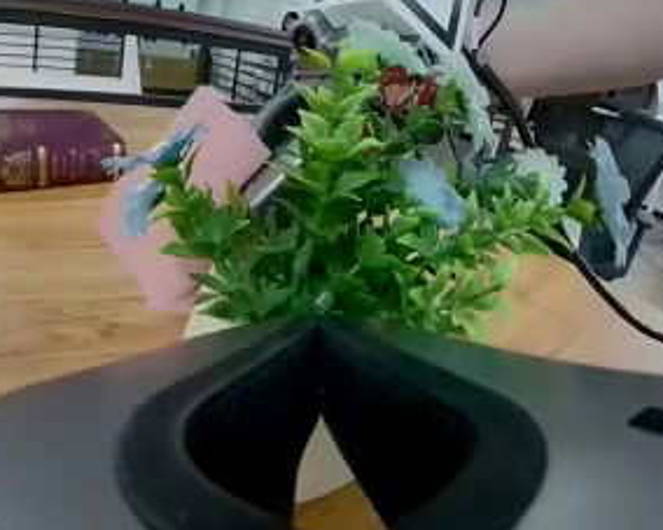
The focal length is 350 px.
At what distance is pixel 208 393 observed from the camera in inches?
2.88

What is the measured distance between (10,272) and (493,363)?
0.277m

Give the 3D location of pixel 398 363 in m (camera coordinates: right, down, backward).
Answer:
(0.016, 0.024, -0.087)

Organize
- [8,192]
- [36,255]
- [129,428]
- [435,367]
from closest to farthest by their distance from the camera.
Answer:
[129,428] → [435,367] → [36,255] → [8,192]

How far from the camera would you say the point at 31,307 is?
7.27 inches

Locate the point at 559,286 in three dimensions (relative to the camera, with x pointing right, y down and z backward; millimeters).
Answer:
(240, 34, -355)

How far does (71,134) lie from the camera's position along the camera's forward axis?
30.5 centimetres

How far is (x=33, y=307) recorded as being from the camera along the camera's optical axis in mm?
185

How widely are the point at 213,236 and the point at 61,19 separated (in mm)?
816

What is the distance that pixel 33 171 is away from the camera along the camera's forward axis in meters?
0.264

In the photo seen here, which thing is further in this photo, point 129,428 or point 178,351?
point 178,351

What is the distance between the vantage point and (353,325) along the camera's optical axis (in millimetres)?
107

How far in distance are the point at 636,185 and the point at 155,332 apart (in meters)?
1.408

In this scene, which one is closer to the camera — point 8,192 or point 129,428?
point 129,428

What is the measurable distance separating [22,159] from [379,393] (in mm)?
354

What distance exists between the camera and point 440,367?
83mm

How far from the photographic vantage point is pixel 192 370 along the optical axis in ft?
0.259

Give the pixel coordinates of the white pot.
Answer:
(320, 461)
